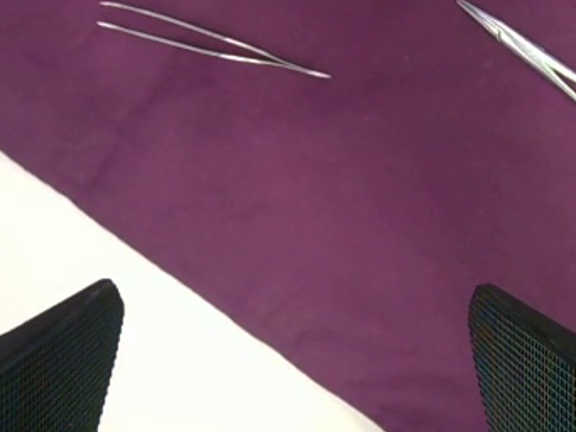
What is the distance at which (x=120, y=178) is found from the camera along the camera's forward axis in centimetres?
31.3

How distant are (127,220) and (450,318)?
0.168m

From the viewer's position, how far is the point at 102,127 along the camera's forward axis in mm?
303

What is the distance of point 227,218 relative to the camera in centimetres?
31.8

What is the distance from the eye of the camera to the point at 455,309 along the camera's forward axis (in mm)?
332

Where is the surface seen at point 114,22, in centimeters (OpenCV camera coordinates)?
(-7.5, -8.4, 28.6)

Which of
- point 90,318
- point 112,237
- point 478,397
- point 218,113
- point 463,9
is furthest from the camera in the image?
point 478,397

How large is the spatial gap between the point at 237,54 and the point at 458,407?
0.715 feet

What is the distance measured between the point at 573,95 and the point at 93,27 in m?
0.213

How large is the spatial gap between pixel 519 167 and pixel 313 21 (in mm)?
116

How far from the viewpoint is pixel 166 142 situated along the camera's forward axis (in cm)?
30.5

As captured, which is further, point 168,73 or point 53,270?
point 53,270

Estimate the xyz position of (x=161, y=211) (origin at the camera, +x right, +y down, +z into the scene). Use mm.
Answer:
(-61, -2, 318)

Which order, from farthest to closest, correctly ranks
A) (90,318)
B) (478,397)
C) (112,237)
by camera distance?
1. (478,397)
2. (112,237)
3. (90,318)

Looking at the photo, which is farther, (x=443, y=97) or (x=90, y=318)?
(x=443, y=97)

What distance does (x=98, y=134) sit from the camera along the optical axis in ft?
1.001

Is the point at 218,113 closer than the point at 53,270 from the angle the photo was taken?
Yes

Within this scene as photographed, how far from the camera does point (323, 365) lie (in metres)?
0.347

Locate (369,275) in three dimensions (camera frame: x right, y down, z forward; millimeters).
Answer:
(40, 30, 327)

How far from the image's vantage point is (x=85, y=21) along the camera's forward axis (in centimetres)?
28.6

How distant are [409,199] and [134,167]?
0.428 ft

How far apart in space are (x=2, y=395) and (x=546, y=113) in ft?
0.863

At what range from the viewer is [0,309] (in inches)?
13.71
